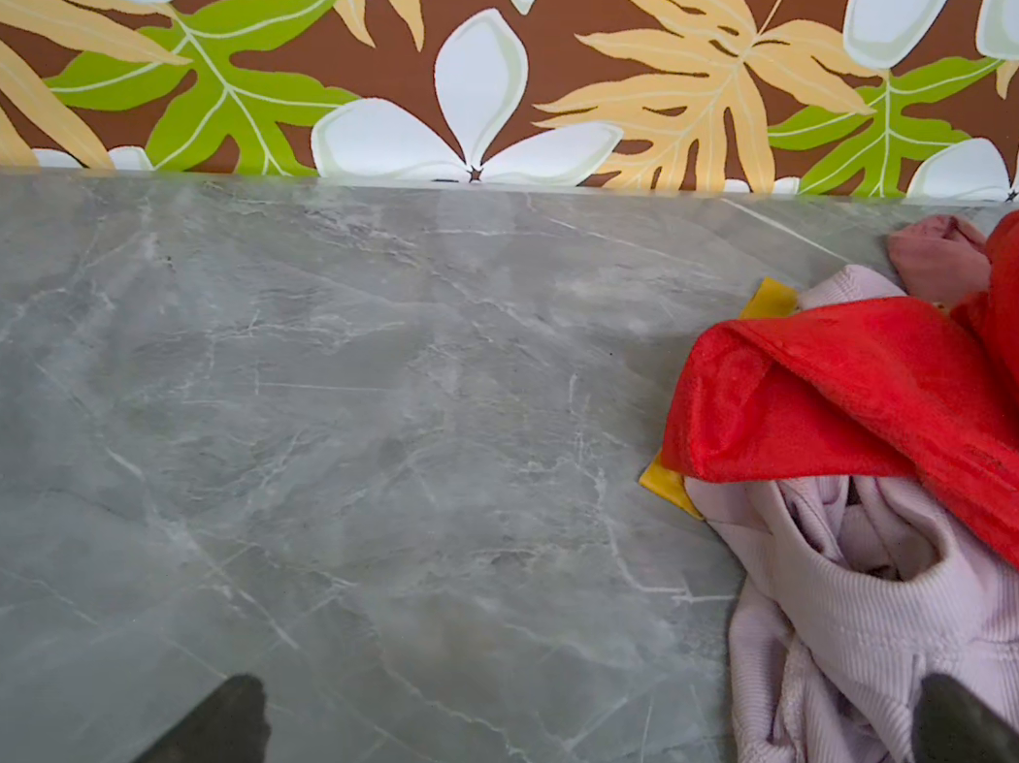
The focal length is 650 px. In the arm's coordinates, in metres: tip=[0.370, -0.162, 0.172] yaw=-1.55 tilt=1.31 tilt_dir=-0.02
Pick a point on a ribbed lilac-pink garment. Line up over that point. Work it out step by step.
Ribbed lilac-pink garment: at (849, 597)
Spot straight below the gripper: below the picture
Error right in the picture ≈ 0.099 m
Error up in the picture ≈ 0.069 m
Picture right, in the arm's axes = (cos(yaw), sin(yaw)) = (cos(-1.55), sin(-1.55)) = (0.021, -1.000)
Picture up, in the arm's axes = (-sin(yaw), cos(yaw)) = (1.000, 0.021)
Move = error right × picture right + error up × picture up = 0.099 × (0.021, -1.000) + 0.069 × (1.000, 0.021) = (0.071, -0.098) m
New position = tip + move = (0.370, -0.162) + (0.071, -0.098) = (0.441, -0.260) m
Distance to move = √(0.071² + (-0.098)²) = 0.121 m
Lined up to begin with (within 0.02 m)? 0.121 ≥ 0.02, so no
